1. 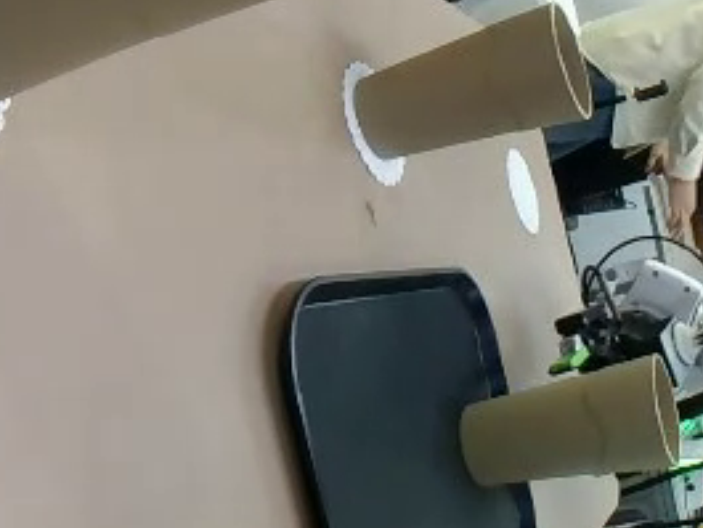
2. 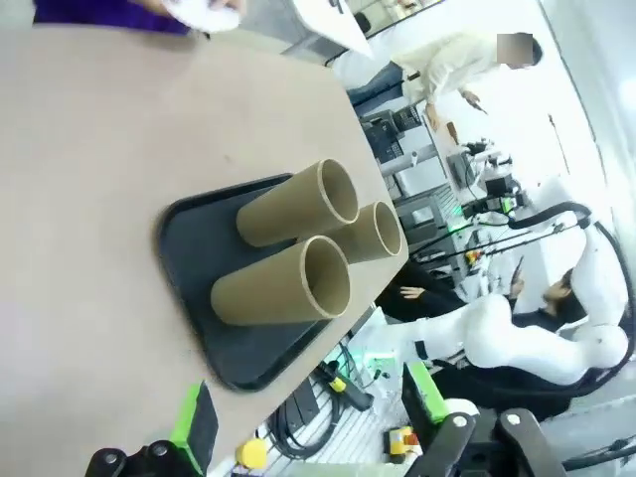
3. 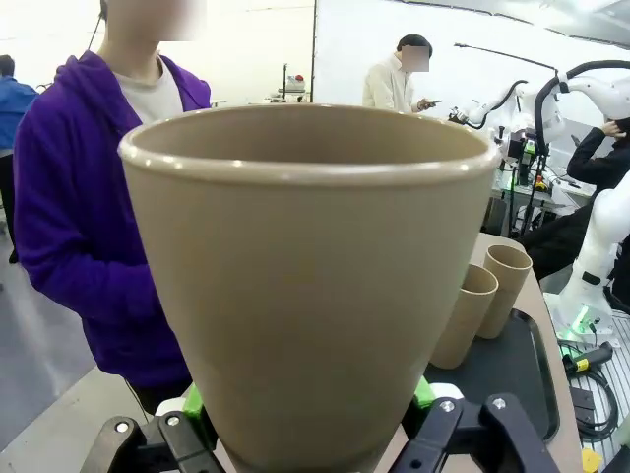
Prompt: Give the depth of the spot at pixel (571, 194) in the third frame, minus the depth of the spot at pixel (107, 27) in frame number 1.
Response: 1.676 metres

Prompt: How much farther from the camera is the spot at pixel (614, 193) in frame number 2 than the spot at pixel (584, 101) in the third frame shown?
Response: 0.379 metres

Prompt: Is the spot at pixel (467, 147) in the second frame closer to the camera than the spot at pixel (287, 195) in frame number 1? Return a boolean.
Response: false

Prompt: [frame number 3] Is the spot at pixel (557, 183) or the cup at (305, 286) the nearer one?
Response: the cup at (305, 286)

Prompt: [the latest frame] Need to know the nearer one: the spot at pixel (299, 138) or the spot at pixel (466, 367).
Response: the spot at pixel (299, 138)

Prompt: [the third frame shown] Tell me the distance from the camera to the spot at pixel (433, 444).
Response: 0.077 metres

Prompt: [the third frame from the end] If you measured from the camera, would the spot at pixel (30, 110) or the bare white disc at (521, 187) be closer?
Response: the spot at pixel (30, 110)

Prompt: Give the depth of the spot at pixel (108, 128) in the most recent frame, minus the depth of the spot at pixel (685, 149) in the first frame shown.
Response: -1.781 metres

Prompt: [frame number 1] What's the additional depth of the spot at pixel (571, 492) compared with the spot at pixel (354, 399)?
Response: 0.372 metres

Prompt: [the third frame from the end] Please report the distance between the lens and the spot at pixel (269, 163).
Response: 0.570 metres

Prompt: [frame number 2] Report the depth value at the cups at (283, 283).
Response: 0.351 metres

